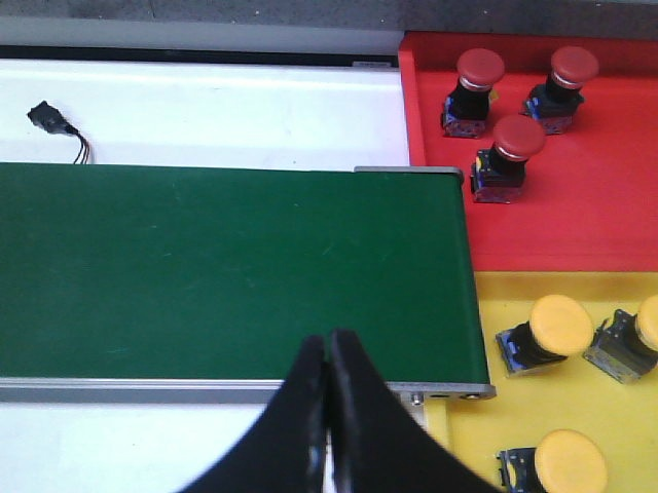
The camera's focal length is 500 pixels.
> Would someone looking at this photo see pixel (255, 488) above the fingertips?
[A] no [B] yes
[A] no
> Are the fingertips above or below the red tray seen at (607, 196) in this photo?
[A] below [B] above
[A] below
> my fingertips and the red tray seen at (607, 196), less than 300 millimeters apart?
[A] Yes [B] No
[B] No
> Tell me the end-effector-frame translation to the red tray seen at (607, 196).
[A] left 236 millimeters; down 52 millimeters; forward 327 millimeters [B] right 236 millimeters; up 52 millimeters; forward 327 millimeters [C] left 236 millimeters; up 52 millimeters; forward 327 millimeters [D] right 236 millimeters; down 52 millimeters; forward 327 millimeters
[D] right 236 millimeters; down 52 millimeters; forward 327 millimeters
